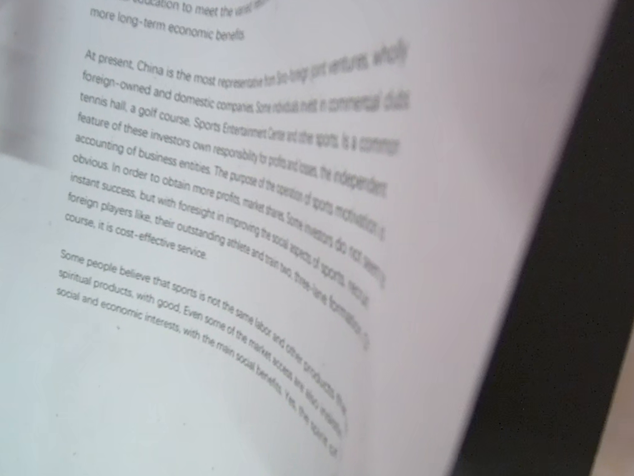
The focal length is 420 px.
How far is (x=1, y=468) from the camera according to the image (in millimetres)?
162

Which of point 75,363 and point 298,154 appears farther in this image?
point 75,363

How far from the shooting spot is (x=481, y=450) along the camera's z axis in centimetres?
12.6

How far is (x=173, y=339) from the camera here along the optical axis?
0.142 m

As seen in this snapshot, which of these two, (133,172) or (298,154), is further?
(133,172)

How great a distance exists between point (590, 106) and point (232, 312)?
120 millimetres

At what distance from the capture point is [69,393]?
0.506ft

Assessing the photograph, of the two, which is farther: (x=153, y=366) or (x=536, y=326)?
(x=153, y=366)

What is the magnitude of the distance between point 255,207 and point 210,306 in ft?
0.112

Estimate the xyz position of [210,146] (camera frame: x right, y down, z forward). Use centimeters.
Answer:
(-3.3, -2.6, 13.7)

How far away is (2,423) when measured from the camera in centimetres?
16.1

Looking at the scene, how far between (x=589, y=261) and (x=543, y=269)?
0.041 ft

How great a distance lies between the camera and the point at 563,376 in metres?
0.121

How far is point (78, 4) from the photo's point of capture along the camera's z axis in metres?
0.149

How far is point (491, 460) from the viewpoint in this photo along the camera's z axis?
0.411ft

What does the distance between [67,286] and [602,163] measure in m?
0.178

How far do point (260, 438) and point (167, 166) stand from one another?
88 millimetres

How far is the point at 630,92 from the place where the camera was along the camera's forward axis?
0.384 feet

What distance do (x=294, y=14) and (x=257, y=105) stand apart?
0.082 feet

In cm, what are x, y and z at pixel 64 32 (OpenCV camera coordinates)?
(-8.4, -6.3, 15.1)

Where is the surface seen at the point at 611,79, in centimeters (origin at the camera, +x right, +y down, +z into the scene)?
(8.2, -4.1, 11.8)
